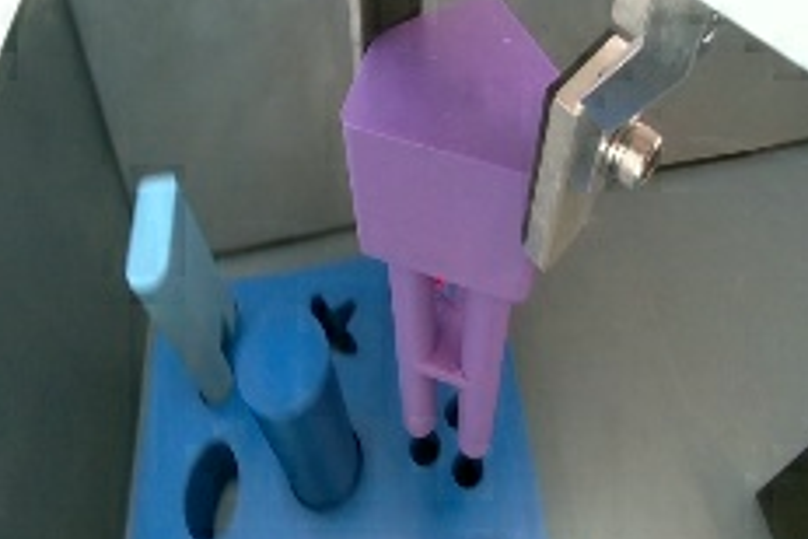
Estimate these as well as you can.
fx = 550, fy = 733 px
**Question:** What's the real length of the blue cylinder, longest dimension?
**Answer:** 9.9 centimetres

**Question:** Planning a pinch grasp on the blue cylinder: how wide is it?
**Answer:** 3.8 centimetres

